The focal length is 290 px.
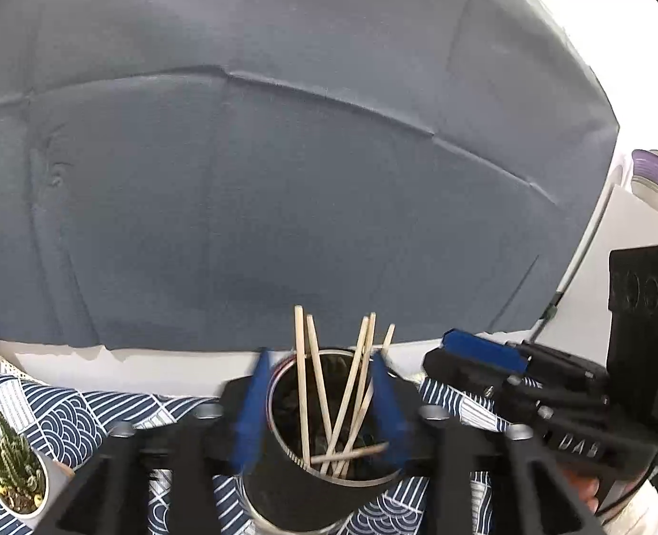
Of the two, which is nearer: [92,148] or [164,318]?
[92,148]

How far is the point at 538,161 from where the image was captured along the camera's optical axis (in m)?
0.340

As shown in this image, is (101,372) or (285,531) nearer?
(285,531)

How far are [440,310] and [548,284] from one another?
14.63 inches

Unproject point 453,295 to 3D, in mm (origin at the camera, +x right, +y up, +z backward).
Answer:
(198, -43, -435)

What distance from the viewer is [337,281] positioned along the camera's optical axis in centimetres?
34.0

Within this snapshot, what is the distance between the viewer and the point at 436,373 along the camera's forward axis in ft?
0.446

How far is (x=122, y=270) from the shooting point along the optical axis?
242mm

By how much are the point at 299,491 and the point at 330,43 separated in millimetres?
320

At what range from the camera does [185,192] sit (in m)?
0.228

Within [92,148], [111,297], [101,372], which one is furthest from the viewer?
[101,372]

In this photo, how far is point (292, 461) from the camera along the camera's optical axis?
11.9cm

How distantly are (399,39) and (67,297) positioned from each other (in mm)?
433

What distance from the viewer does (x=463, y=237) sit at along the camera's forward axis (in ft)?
1.209

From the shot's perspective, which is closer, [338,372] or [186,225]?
[338,372]

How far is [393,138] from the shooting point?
26.2 centimetres

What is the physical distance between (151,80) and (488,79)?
0.340 meters

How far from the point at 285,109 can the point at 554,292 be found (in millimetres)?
766

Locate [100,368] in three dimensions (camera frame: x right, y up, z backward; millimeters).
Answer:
(-306, -132, -287)

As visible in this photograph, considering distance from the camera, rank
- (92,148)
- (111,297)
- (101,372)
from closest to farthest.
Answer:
(92,148)
(111,297)
(101,372)

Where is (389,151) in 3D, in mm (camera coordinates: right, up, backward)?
(59, 114, -268)

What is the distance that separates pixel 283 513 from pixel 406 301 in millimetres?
313

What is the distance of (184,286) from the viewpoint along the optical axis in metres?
0.278
